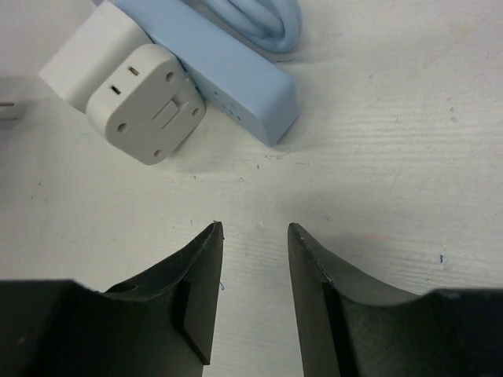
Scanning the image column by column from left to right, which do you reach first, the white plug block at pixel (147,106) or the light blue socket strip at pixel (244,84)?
the white plug block

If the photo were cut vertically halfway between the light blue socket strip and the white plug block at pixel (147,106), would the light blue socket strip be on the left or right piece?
right

